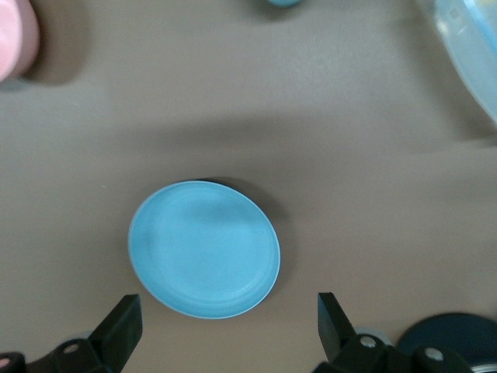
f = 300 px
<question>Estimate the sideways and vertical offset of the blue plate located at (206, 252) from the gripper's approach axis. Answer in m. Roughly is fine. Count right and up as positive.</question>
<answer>-0.05, -0.06</answer>
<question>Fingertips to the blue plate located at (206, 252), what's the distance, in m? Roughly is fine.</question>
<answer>0.26</answer>
